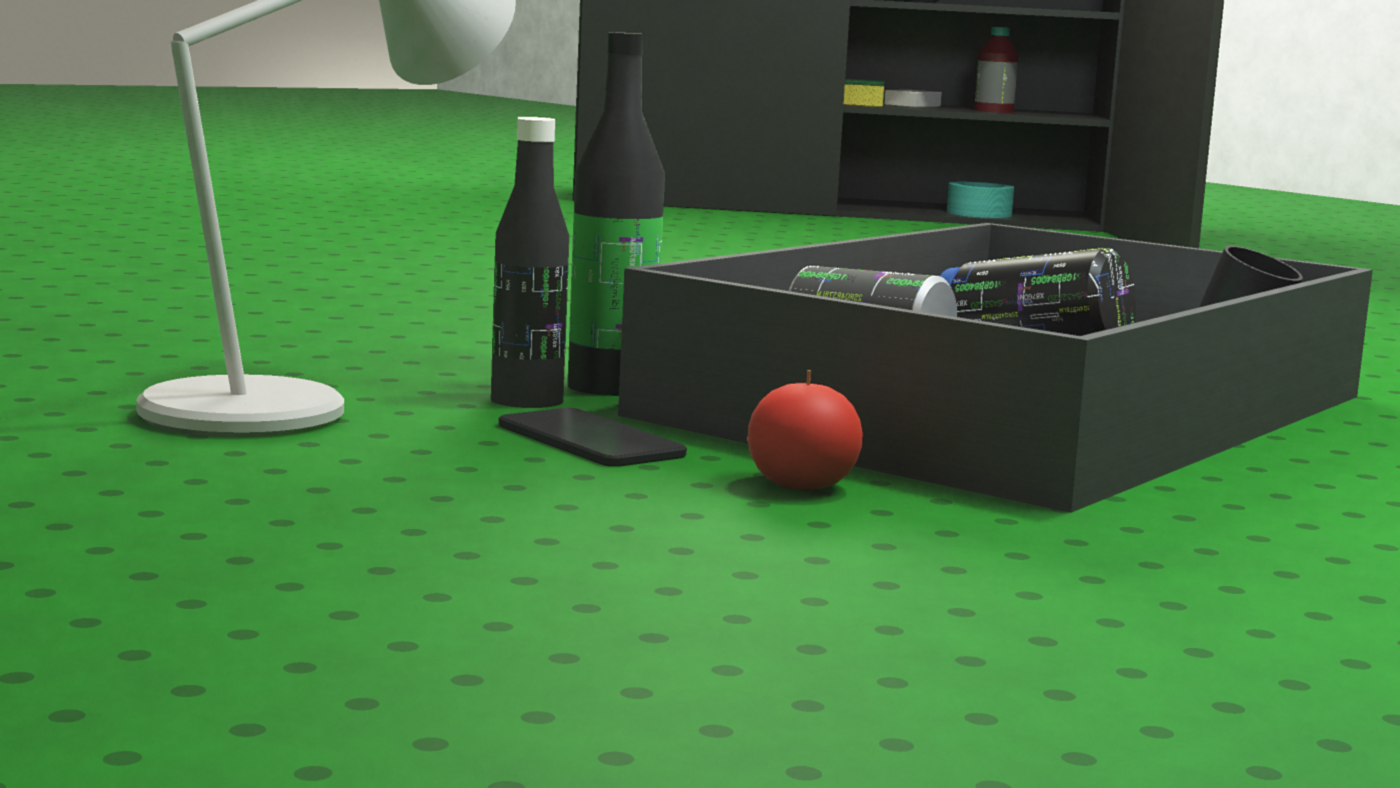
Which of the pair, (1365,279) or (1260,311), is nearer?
(1260,311)

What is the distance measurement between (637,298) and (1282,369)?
0.549 meters

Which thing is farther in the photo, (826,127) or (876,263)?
(826,127)

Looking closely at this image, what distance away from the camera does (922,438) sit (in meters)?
1.368

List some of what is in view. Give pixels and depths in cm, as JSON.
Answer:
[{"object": "jar", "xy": [1048, 291], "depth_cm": 148.1}]

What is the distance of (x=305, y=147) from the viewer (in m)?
3.918

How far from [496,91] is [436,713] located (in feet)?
18.117

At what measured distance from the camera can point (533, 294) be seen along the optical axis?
153.0 cm

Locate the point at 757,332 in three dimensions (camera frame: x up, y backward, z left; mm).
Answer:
(47, -1443, -43)

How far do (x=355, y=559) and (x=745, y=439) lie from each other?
425 millimetres

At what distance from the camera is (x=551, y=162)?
1.532m

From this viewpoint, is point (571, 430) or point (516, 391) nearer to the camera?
point (571, 430)

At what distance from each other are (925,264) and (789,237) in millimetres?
931

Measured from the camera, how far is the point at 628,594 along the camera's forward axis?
1.075 m

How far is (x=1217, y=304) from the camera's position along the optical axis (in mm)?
1479

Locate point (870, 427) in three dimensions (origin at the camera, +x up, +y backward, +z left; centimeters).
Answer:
(-2.4, -139.4, -12.4)

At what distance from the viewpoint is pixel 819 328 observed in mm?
1409

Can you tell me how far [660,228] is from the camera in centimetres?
161.2
